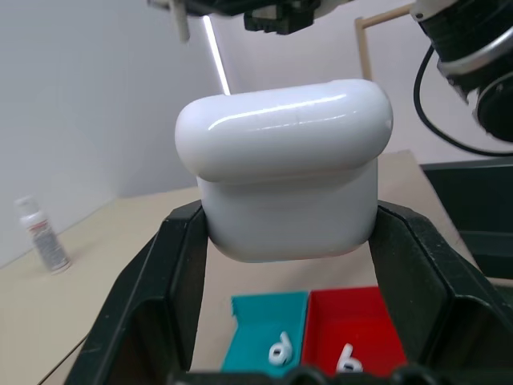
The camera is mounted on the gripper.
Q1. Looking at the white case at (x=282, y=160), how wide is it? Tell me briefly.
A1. I'd put it at 0.047 metres.

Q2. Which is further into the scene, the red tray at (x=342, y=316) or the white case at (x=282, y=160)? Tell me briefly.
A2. The red tray sits farther back.

